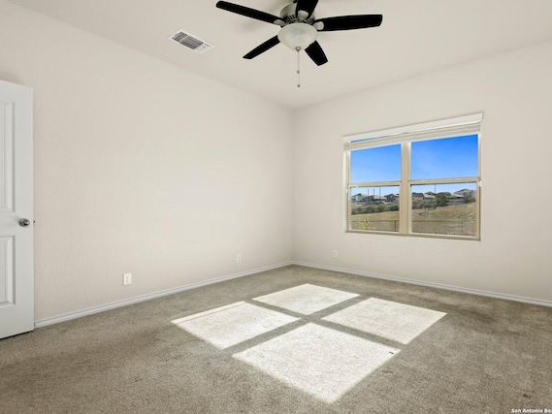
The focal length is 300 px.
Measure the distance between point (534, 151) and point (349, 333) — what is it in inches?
112

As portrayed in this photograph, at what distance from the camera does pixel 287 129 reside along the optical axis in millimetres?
5418

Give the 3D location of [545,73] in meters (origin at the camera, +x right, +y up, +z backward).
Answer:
(2.88, 1.43, -3.16)

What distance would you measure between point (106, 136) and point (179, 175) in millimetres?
921

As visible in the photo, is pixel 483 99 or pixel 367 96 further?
pixel 367 96

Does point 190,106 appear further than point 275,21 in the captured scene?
Yes

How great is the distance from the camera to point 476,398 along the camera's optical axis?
166 centimetres

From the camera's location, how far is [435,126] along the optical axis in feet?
12.8

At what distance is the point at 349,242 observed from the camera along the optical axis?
4769mm

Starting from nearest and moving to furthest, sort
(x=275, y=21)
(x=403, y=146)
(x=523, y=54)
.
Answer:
(x=275, y=21), (x=523, y=54), (x=403, y=146)

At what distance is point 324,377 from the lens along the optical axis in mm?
1906

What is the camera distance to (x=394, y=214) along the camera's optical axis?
4.42m

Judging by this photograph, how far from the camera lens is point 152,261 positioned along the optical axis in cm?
359

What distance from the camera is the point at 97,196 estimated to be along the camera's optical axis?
10.3 feet

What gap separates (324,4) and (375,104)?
2112mm

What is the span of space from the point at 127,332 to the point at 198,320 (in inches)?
23.3

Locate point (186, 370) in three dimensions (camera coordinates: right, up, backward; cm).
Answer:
(-58, -107, -200)

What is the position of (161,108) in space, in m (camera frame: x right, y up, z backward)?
(-1.35, 1.17, -3.65)

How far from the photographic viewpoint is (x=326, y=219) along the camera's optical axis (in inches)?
198

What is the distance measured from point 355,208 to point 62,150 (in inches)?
152

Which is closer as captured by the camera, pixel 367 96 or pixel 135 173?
pixel 135 173

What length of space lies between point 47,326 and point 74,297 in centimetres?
30

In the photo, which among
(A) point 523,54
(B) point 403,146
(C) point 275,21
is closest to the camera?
(C) point 275,21
